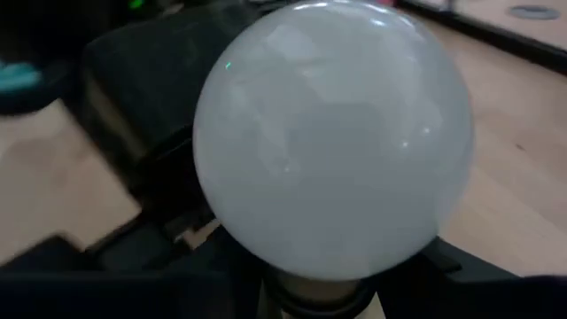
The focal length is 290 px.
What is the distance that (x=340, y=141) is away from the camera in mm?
56

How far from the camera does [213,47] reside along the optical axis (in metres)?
0.09

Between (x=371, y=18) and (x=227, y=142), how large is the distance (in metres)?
0.04

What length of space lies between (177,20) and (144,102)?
1.19 inches

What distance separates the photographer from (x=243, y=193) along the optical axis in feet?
0.20

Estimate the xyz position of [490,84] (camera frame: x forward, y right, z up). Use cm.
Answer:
(33.9, 24.2, 9.0)

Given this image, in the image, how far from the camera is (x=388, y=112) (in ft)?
0.18

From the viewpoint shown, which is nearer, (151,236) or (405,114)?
(405,114)

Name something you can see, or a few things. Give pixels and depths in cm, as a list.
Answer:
- lightbulb (333, 141): 5.6 cm

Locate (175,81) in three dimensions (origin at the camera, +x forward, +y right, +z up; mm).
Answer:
(88, -34, 24)

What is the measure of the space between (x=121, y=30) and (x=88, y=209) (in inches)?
7.69

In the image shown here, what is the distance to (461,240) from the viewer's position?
191 mm

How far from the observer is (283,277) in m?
0.09

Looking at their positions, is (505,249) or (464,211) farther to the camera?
(464,211)

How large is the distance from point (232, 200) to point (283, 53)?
3.3 cm

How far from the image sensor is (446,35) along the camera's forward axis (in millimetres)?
446

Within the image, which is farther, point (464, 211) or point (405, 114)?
point (464, 211)

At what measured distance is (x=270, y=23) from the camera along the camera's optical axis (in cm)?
6.4
